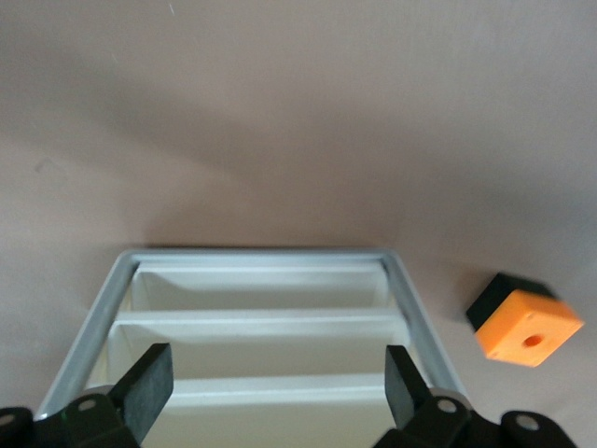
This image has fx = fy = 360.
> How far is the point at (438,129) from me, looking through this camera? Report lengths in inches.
Around 12.6 in
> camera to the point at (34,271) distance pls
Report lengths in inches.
Around 15.3 in
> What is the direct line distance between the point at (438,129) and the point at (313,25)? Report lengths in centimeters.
Around 13.9 cm
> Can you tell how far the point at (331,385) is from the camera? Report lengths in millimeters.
Around 265 mm
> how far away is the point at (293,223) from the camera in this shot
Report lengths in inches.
Around 14.5 in
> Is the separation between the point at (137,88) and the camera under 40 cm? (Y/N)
Y
